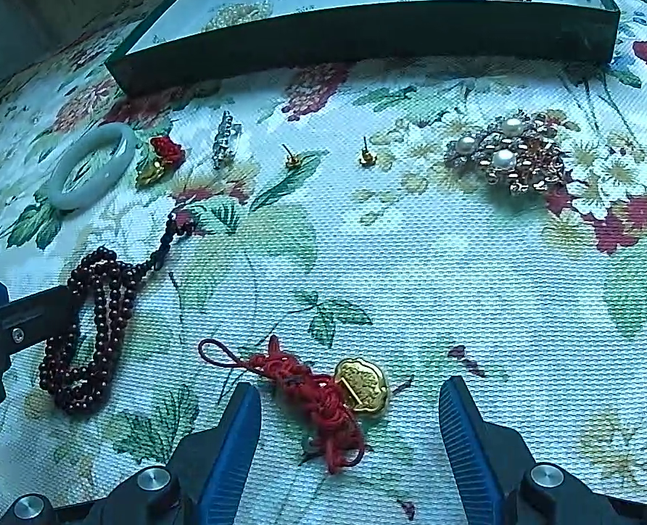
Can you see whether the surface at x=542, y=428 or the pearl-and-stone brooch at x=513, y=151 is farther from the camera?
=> The pearl-and-stone brooch at x=513, y=151.
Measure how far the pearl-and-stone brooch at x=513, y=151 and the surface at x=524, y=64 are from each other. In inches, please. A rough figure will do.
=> Around 3 inches.
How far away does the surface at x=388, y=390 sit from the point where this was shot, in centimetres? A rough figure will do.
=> Around 13 centimetres.
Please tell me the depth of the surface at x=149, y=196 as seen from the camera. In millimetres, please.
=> Around 222 millimetres.
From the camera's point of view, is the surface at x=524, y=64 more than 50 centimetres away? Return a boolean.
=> False
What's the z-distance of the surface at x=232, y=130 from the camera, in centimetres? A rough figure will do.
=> Around 23 centimetres.
